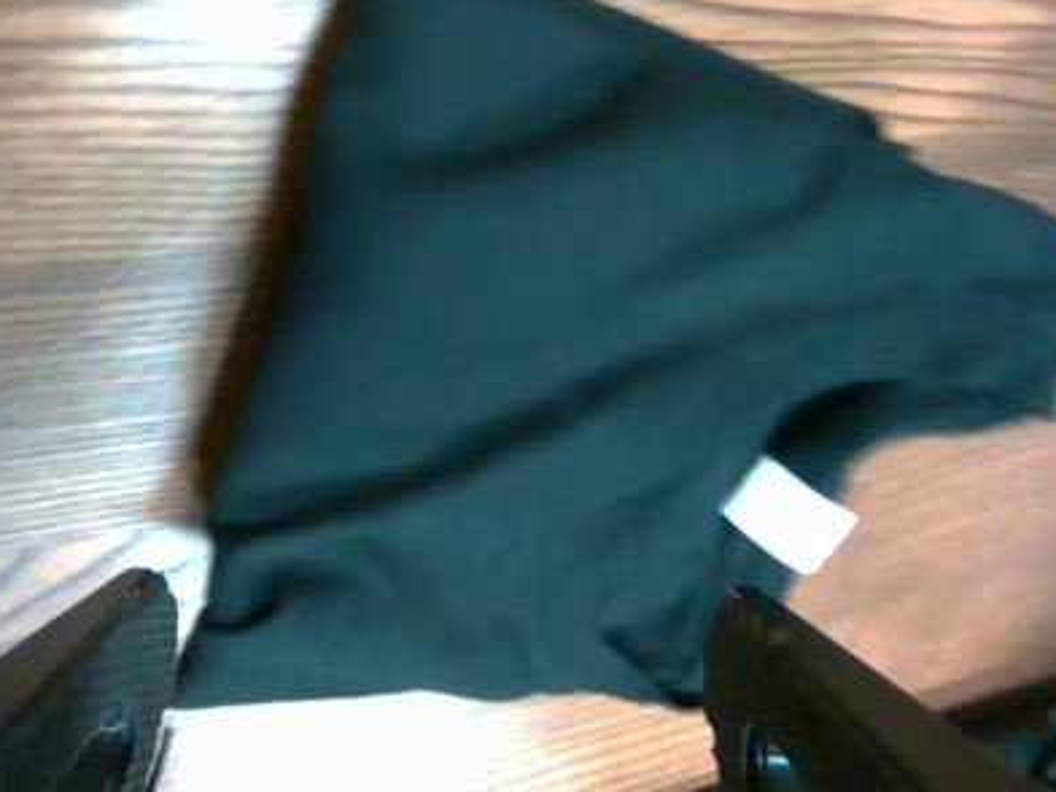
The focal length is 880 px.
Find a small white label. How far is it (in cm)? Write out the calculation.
Pixel: (782, 513)
Edges: (741, 481), (833, 550)
Apparent span = sqrt((833 - 741)^2 + (550 - 481)^2) = 115 px
True span ≈ 3.9 cm
Depth = focal length * true span / apparent span = 880 * 3.9 / 115 = 29.8 cm
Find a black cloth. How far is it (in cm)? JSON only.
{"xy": [639, 281], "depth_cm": 24.3}
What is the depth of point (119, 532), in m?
0.274
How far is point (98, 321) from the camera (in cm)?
24.7
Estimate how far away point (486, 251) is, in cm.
22.8
